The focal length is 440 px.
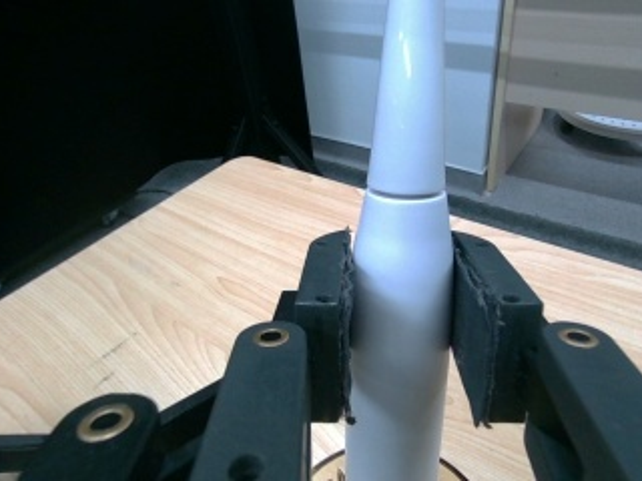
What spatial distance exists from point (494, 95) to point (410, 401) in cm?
132.1

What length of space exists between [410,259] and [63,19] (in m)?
1.35

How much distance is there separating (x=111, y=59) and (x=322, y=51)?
0.66m

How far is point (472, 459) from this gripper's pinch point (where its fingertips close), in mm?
191

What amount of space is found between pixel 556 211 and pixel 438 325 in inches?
54.18

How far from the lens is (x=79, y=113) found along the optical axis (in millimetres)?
1236

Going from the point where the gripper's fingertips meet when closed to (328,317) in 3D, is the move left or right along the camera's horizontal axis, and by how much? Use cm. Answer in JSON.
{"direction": "left", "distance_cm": 1.8}

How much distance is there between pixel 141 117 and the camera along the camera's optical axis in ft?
4.47

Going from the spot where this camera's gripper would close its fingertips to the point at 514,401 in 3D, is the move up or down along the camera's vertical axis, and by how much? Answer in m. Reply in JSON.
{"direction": "down", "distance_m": 0.021}

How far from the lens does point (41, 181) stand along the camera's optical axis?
1234 mm

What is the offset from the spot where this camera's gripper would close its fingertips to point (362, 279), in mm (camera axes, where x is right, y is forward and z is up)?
(-10, -20, 0)

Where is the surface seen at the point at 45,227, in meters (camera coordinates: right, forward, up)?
(-0.780, 1.305, 0.037)

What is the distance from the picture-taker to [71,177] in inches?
50.62

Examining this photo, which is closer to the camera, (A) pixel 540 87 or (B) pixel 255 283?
(B) pixel 255 283

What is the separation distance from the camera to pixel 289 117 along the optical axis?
1438 millimetres

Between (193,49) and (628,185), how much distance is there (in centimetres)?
145.8

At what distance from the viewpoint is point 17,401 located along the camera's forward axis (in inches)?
12.88

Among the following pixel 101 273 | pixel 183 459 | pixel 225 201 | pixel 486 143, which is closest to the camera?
pixel 183 459

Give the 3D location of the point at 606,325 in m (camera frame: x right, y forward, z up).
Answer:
(0.207, 0.296, -0.062)

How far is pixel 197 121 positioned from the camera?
151.4cm

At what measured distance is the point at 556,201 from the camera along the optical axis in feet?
4.30

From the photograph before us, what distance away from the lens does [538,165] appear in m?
1.48

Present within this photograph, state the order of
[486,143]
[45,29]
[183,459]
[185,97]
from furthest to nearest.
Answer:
[185,97], [486,143], [45,29], [183,459]

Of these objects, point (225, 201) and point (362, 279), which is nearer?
point (362, 279)

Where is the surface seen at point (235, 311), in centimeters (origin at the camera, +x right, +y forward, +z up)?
(-6.9, 36.4, -5.8)

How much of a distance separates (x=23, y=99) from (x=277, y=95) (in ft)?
2.18

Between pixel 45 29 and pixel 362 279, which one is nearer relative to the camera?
pixel 362 279
